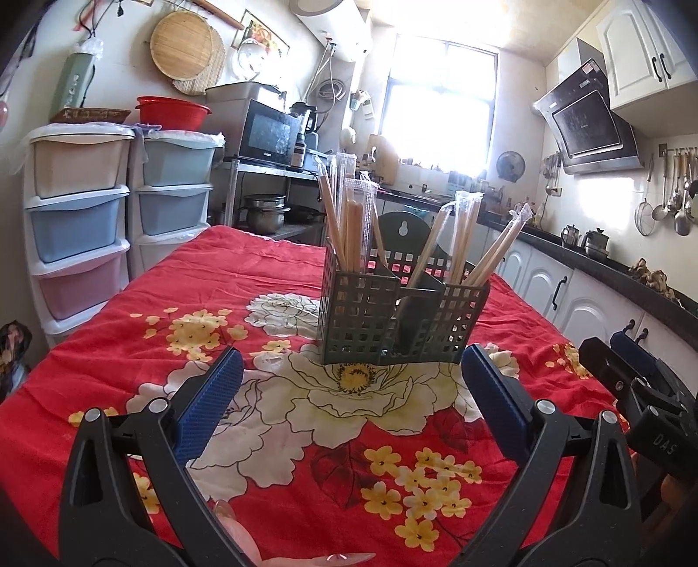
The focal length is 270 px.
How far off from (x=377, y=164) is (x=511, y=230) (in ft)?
7.57

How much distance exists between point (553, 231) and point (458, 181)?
1.00 m

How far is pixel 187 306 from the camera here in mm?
297

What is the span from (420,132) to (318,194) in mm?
1234

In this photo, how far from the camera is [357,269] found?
0.774ft

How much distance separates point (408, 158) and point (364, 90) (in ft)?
2.78

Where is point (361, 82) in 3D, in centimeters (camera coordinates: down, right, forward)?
(-197.7, 13.6, 219.1)

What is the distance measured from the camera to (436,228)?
12.03 inches

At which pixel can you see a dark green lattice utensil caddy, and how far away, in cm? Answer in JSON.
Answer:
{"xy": [403, 314], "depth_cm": 26.3}

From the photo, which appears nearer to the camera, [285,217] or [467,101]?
[285,217]

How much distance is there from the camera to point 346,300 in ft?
0.80

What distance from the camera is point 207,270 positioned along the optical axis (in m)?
0.41

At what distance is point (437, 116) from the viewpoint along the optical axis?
2200 mm

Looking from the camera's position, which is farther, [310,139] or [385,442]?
[310,139]

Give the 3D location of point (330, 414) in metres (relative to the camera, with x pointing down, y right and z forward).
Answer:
(0.113, -0.015, 0.202)

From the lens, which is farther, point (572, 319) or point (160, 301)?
point (572, 319)

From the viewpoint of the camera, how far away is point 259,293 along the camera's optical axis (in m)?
0.38

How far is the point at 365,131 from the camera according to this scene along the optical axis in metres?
2.31

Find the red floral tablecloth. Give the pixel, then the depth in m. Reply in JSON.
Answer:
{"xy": [218, 284], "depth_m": 0.377}
